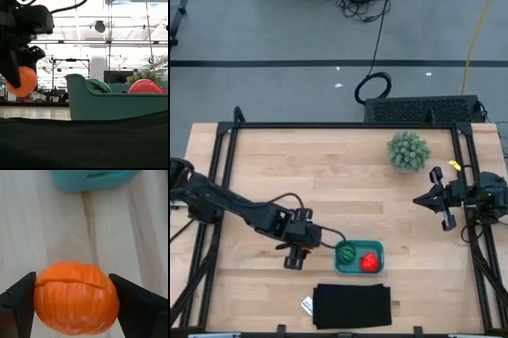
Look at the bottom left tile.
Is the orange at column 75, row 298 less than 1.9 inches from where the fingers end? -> Yes.
